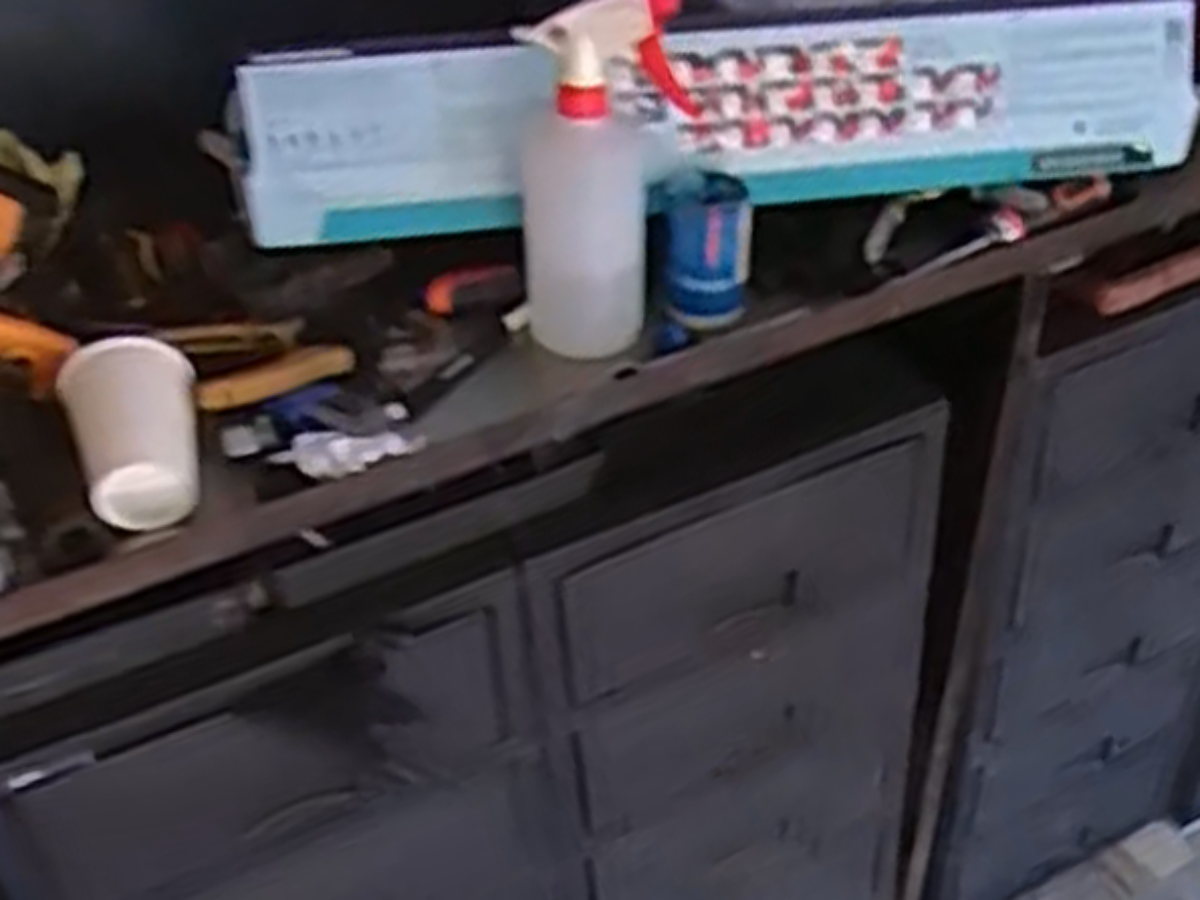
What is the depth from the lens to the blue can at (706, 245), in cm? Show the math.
Opposite edges: (708, 173), (703, 333)
Physical size parallel to the image plane ≈ 10.3 cm
Size in pixels = √((708 − 703)² + (333 − 173)²) = 160 px
Focal length ≈ 1500 px
Depth = focal length × physical size / size in pixels = 1500 × 10.3 / 160 = 96.6 cm
